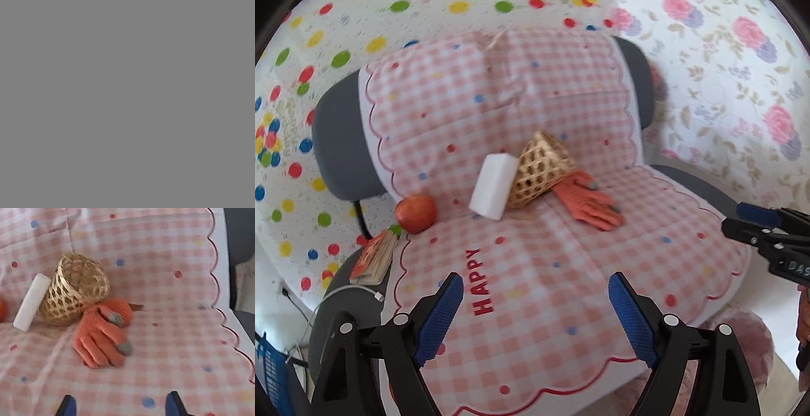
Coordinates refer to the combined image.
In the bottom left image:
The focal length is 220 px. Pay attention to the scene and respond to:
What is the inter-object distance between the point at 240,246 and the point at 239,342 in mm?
205

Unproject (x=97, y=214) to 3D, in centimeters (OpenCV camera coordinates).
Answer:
(-5.5, -18.7, 39.1)

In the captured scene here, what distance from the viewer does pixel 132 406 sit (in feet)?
0.768

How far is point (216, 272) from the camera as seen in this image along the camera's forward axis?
1.385ft

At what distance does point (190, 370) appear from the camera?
0.925 ft

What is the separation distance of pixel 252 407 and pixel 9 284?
509 millimetres

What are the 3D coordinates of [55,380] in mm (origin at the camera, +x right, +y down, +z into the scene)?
(-93, 86, 266)

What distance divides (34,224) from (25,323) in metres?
0.194

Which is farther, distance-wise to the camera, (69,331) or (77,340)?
(69,331)

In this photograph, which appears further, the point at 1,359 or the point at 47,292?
the point at 47,292

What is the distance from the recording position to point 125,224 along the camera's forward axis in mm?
401

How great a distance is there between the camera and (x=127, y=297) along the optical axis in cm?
46.2

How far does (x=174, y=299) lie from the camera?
1.469 feet

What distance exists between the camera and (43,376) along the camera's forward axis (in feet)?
0.902

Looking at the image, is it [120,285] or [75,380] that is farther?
[120,285]

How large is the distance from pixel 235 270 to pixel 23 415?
0.465 metres

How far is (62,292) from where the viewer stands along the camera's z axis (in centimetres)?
33.9
